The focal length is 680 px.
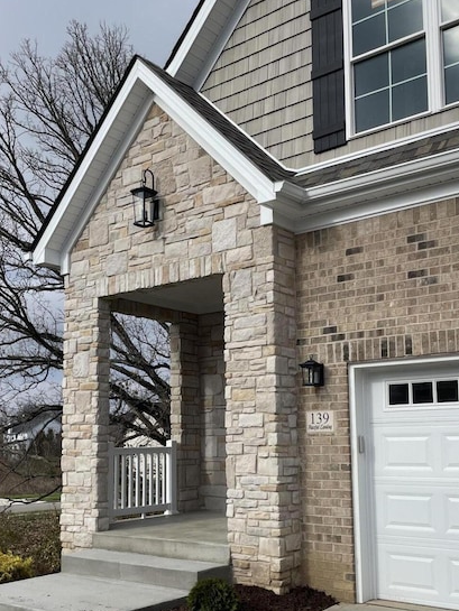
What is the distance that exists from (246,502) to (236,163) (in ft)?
11.0

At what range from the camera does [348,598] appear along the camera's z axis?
604 centimetres

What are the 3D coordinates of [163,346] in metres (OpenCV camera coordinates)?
(-1.56, 0.99, 16.02)

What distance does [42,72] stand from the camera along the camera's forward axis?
17304 mm

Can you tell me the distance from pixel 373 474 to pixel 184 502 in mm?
3862

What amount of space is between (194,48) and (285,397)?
14.7 ft

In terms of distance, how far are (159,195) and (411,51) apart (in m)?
2.99

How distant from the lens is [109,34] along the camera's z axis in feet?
57.9

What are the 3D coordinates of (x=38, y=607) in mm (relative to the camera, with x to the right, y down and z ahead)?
(-1625, 2565, 5576)

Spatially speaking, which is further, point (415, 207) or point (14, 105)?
point (14, 105)

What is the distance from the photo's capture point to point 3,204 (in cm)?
1638

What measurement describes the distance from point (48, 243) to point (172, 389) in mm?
2708

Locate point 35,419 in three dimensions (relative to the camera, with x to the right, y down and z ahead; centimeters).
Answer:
(-448, 264, 1550)

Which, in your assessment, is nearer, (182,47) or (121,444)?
(182,47)

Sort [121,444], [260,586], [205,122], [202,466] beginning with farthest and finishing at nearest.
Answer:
[121,444]
[202,466]
[205,122]
[260,586]

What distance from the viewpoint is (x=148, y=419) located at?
1577 cm

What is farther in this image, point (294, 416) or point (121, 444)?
point (121, 444)

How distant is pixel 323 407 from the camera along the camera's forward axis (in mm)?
6447

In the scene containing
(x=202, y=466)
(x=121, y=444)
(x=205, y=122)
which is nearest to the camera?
(x=205, y=122)

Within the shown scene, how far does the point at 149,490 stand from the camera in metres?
8.69

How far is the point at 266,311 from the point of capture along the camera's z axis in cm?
659

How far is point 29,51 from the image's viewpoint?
17240mm

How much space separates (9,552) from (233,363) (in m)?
4.36
